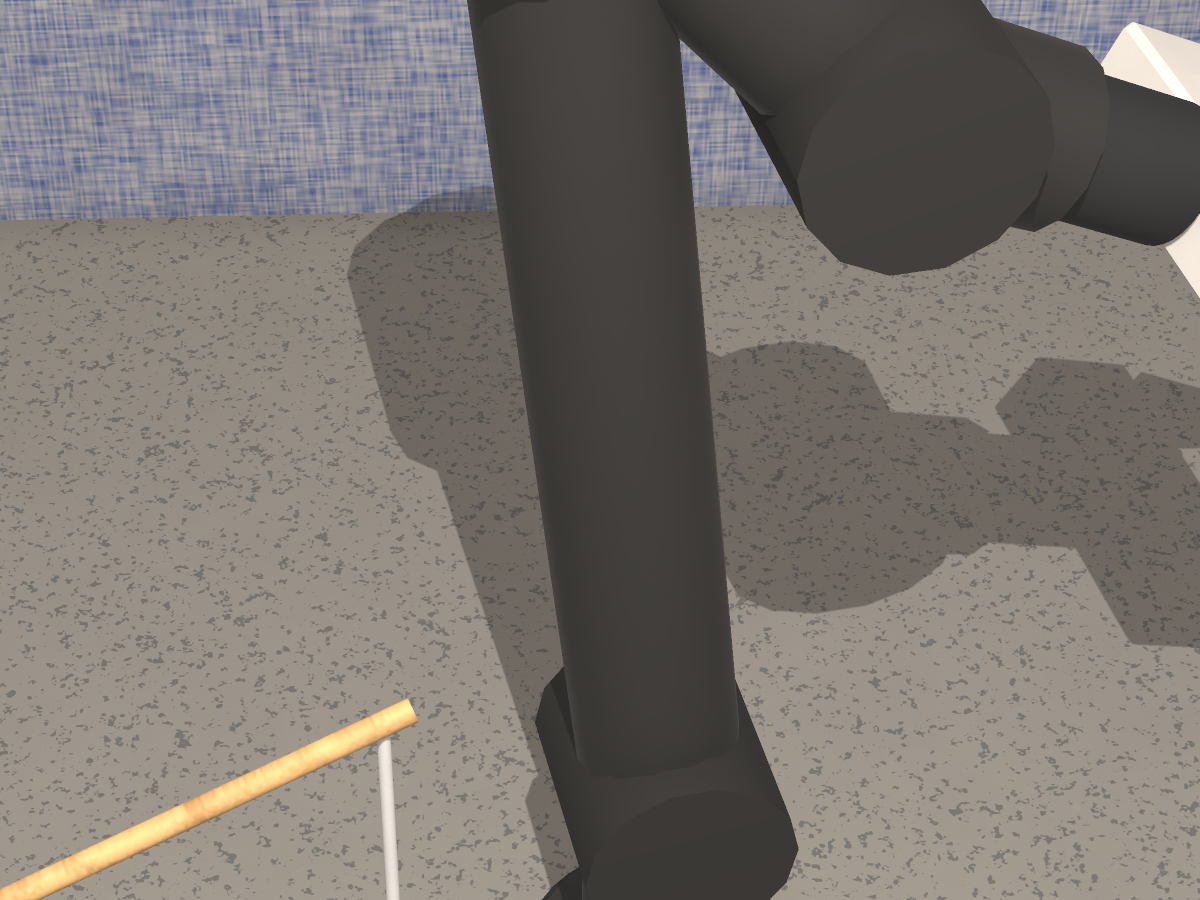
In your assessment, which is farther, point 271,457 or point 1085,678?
point 271,457

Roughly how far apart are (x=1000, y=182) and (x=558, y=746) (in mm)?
337

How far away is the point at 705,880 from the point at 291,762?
436 millimetres

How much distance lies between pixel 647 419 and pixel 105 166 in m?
0.78

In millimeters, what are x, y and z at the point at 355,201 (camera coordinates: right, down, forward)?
(-151, -154, 1647)

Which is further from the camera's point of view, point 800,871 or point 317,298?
point 317,298

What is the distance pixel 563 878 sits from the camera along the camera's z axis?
3.893 ft

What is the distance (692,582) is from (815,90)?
21.7cm

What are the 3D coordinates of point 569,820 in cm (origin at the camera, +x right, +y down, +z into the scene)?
(-1.2, 14.9, 107.3)

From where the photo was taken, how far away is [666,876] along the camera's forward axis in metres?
1.06

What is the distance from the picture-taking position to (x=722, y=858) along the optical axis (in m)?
1.06

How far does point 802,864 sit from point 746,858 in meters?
0.18

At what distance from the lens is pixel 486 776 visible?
127.9cm

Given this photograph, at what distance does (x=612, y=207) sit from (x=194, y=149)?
79.8 cm

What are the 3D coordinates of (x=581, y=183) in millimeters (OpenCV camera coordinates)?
(-6, -86, 860)

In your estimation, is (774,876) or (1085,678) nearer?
(774,876)

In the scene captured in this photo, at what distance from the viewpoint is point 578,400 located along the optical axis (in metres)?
0.92

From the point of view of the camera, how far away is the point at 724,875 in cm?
106.6

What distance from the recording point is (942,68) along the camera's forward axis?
837 millimetres

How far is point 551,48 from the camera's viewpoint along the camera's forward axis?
828 millimetres

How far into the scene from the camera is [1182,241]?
941 mm

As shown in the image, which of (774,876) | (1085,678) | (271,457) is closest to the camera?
(774,876)

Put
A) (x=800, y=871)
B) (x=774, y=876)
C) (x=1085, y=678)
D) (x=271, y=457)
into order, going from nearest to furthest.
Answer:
(x=774, y=876) → (x=800, y=871) → (x=1085, y=678) → (x=271, y=457)
